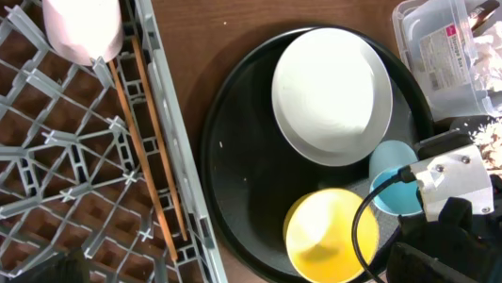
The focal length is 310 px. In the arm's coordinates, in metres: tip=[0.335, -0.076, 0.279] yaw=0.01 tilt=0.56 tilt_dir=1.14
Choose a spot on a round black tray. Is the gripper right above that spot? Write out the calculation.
Round black tray: at (256, 175)
Going straight down, the gripper lands at: (178, 193)
Error right in the picture ≈ 0.103 m
Error up in the picture ≈ 0.019 m
Picture right, in the arm's axes = (cos(yaw), sin(yaw)) = (cos(0.01), sin(0.01)) = (1.000, 0.010)
Picture up, in the arm's axes = (-sin(yaw), cos(yaw)) = (-0.010, 1.000)
Move = error right × picture right + error up × picture up = 0.103 × (1.000, 0.010) + 0.019 × (-0.010, 1.000) = (0.103, 0.020) m
Target = tip + move = (0.335, -0.076) + (0.103, 0.020) = (0.438, -0.056) m
Distance to move = √(0.103² + 0.020²) = 0.105 m
Lined up (within 0.02 m)? 0.105 ≥ 0.02, so no
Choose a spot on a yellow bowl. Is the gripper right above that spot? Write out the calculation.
Yellow bowl: at (317, 224)
Going straight down, the gripper lands at: (178, 193)
Error right in the picture ≈ 0.181 m
Error up in the picture ≈ -0.045 m
Picture right, in the arm's axes = (cos(yaw), sin(yaw)) = (cos(0.01), sin(0.01)) = (1.000, 0.010)
Picture up, in the arm's axes = (-sin(yaw), cos(yaw)) = (-0.010, 1.000)
Move = error right × picture right + error up × picture up = 0.181 × (1.000, 0.010) + (-0.045) × (-0.010, 1.000) = (0.181, -0.043) m
Target = tip + move = (0.335, -0.076) + (0.181, -0.043) = (0.516, -0.119) m
Distance to move = √(0.181² + (-0.043)²) = 0.186 m
Lined up (within 0.02 m)? 0.186 ≥ 0.02, so no
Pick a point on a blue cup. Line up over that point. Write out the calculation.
Blue cup: at (396, 203)
Going straight down, the gripper lands at: (178, 193)
Error right in the picture ≈ 0.258 m
Error up in the picture ≈ -0.013 m
Picture right, in the arm's axes = (cos(yaw), sin(yaw)) = (cos(0.01), sin(0.01)) = (1.000, 0.010)
Picture up, in the arm's axes = (-sin(yaw), cos(yaw)) = (-0.010, 1.000)
Move = error right × picture right + error up × picture up = 0.258 × (1.000, 0.010) + (-0.013) × (-0.010, 1.000) = (0.258, -0.010) m
Target = tip + move = (0.335, -0.076) + (0.258, -0.010) = (0.593, -0.086) m
Distance to move = √(0.258² + (-0.010)²) = 0.258 m
Lined up before moving (within 0.02 m)? 0.258 ≥ 0.02, so no
